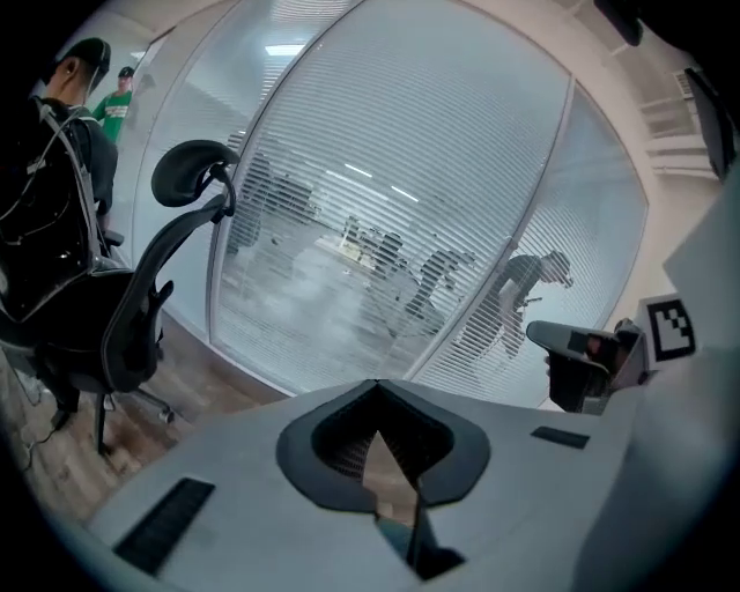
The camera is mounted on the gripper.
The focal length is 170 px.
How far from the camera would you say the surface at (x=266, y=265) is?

61.9cm

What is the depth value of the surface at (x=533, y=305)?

60.6cm

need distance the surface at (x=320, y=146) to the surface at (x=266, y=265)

47.7cm

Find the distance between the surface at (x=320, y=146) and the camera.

46.4cm

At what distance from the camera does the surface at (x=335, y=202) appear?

53.1cm

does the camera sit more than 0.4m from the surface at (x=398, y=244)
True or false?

true

